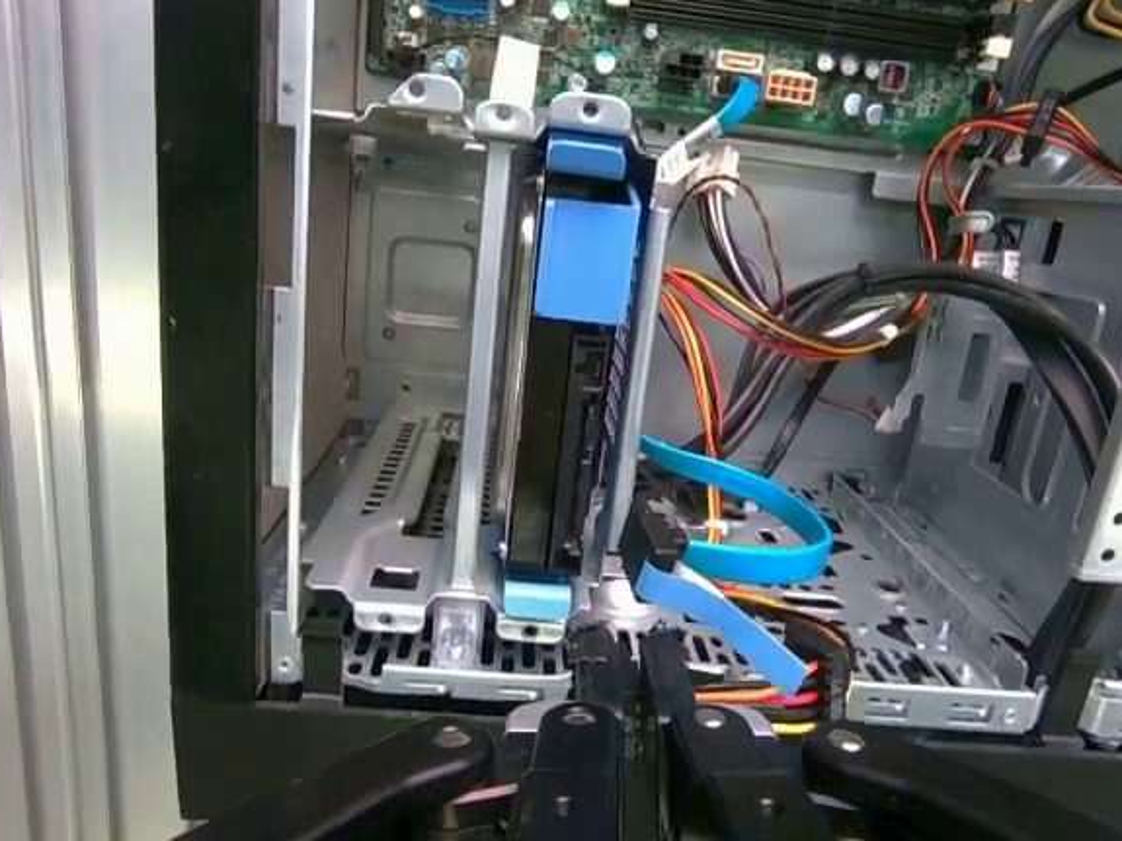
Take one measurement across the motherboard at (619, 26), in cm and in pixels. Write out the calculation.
Actual span: about 23.7 cm
Endpoints: (367, 26), (1009, 26)
Apparent span = 1009 - 367 = 642 px
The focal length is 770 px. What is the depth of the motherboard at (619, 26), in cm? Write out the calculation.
Depth = focal length * actual span / apparent span = 770 * 23.7 / 642 = 28.4 cm
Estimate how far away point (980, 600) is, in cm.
26.9
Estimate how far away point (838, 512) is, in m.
0.333
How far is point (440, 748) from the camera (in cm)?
10.2
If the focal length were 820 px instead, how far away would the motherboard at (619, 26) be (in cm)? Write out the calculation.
Depth = focal length * actual span / apparent span = 820 * 23.7 / 642 = 30.3 cm
